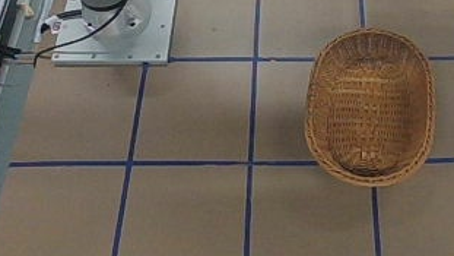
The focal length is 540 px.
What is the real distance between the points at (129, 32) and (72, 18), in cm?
14.5
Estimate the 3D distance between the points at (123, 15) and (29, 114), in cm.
28.0
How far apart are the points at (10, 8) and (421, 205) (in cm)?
186.8
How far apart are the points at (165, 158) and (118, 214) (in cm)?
13.3
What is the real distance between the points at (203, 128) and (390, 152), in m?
0.380
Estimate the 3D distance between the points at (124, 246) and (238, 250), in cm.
20.8
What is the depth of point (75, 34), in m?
1.194
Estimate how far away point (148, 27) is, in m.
1.206
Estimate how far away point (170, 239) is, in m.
0.993
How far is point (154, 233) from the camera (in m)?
0.997
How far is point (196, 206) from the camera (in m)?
1.023
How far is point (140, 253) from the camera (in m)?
0.977
